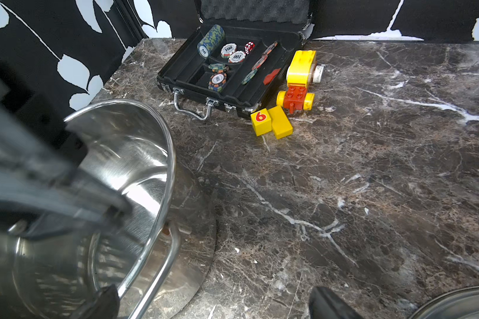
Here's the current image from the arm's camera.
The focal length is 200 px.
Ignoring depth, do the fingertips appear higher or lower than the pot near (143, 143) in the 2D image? In the 2D image, the fingertips appear lower than the pot near (143, 143).
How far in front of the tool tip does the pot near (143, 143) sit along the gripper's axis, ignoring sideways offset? 22.2 cm from the fingertips.
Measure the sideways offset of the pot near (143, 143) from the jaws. Roughly 10.3 cm left for the pot near (143, 143).
